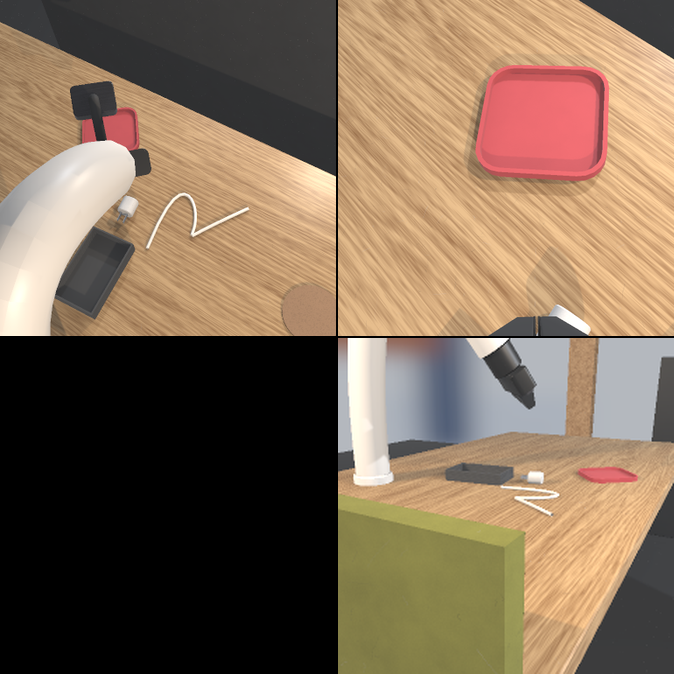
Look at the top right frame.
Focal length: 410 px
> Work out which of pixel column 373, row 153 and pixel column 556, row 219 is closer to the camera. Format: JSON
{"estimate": "pixel column 556, row 219"}
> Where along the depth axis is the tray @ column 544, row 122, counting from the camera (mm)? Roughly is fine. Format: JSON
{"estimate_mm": 400}
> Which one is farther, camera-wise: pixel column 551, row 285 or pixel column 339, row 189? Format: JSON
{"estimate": "pixel column 339, row 189"}
